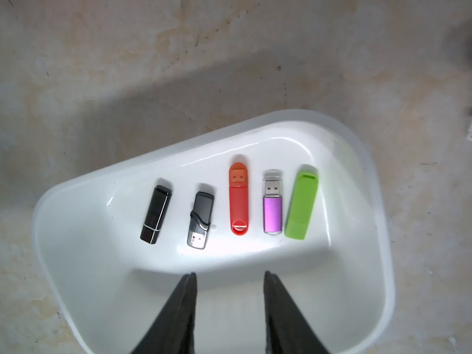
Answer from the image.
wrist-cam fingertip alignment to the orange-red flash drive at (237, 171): 1.4 centimeters to the right / 1.2 centimeters up
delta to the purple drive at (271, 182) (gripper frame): 4.3 centimeters to the right / 0.4 centimeters up / 9.1 centimeters forward
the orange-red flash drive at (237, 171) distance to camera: 17.6 centimeters
